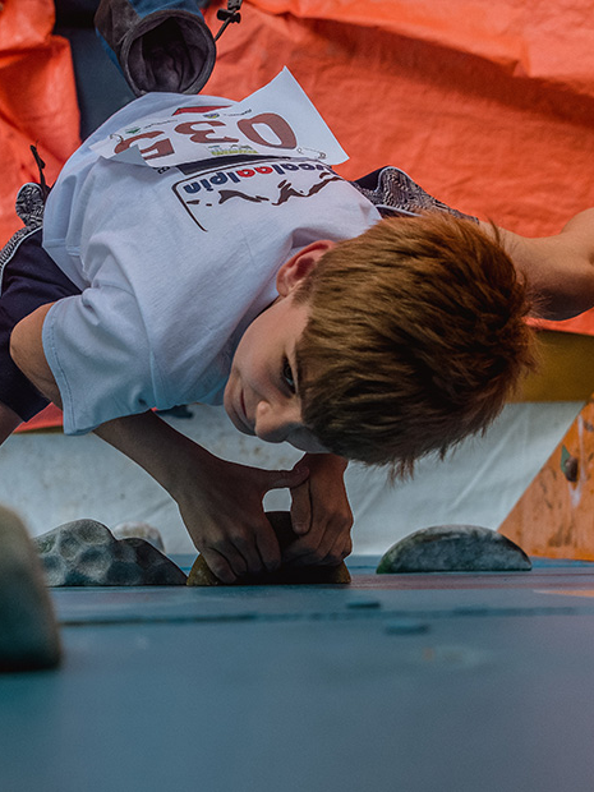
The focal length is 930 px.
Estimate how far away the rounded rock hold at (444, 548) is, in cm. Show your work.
Opposite edges: (378, 564), (531, 562)
Physical size ≈ 20.8 cm
Size in the image = √((531 − 378)² + (564 − 562)²) = 153 px
Depth = focal length × physical size / size in the image = 930 × 20.8 / 153 = 126.4 cm
